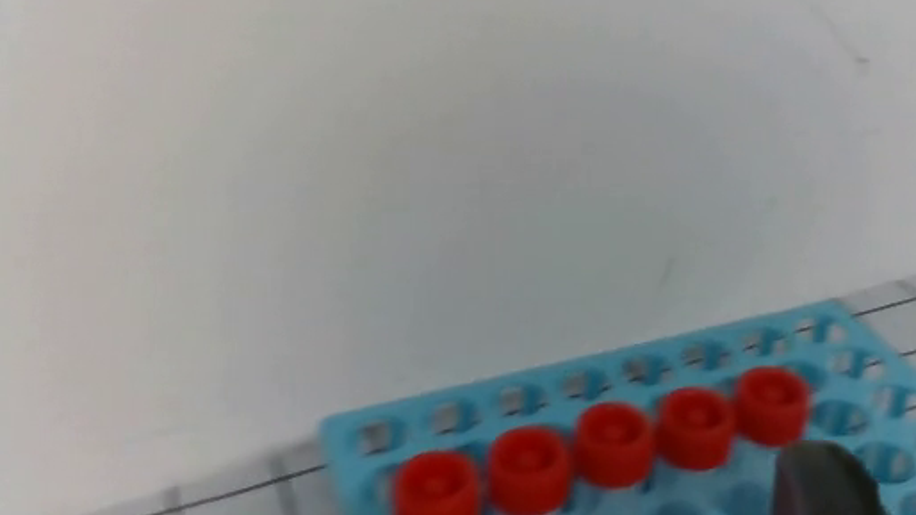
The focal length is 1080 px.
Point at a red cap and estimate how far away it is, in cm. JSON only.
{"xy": [613, 446], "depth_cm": 38.7}
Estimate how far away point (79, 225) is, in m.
0.459
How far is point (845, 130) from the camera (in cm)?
60.7
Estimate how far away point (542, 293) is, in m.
0.574
